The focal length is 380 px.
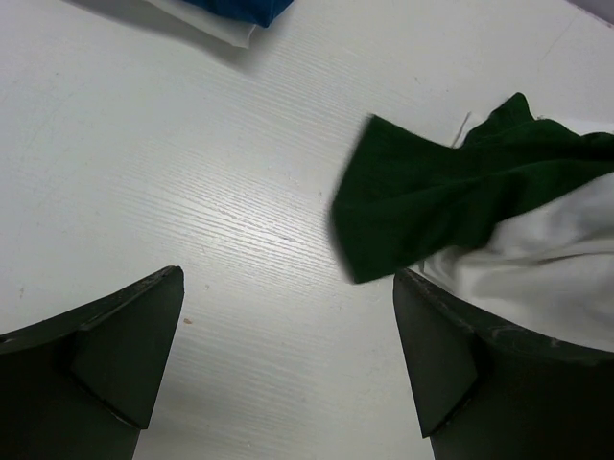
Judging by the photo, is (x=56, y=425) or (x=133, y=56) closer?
(x=56, y=425)

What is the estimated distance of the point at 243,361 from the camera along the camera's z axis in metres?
0.292

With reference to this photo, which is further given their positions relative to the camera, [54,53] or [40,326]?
[54,53]

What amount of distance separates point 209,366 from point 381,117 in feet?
0.879

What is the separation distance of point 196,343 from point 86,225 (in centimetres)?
12.0

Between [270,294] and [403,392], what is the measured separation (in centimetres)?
14.5

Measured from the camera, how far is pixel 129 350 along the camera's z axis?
0.105 meters

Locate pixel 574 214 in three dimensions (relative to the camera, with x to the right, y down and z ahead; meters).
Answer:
(0.217, -0.015, 0.294)

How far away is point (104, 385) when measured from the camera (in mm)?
92

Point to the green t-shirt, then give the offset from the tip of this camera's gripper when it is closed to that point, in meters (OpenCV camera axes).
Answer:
(432, 201), offset (0.120, -0.044, 0.177)

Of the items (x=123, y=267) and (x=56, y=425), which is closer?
(x=56, y=425)

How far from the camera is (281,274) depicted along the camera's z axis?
12.23 inches

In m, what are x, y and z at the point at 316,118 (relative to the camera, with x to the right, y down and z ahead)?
(0.015, -0.104, 0.340)

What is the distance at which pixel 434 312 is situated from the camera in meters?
0.103

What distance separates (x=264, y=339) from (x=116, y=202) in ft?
0.510

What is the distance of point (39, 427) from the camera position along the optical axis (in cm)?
7.1

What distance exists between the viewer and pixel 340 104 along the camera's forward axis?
13.71 inches

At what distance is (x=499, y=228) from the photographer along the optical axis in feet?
1.046
